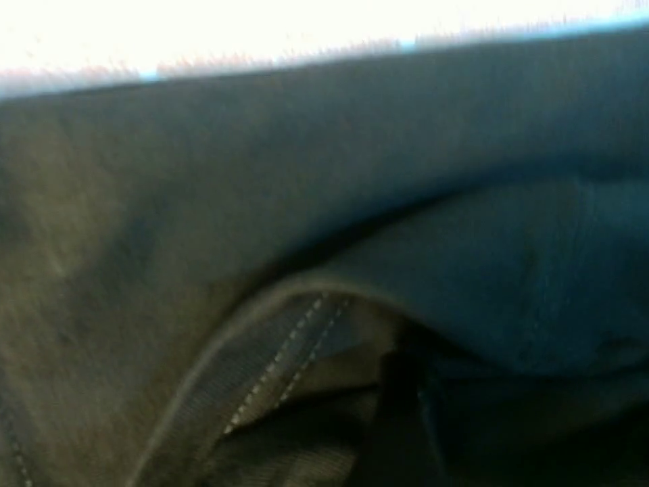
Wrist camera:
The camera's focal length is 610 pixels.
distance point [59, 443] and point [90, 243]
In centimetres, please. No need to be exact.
Around 4 centimetres
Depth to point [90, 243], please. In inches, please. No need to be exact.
Around 4 inches
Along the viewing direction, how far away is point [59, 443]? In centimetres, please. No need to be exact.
Around 10 centimetres
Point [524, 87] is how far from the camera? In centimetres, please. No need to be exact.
Around 12 centimetres
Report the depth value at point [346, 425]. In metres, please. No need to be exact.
Around 0.12 metres
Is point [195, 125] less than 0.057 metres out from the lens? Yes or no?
No
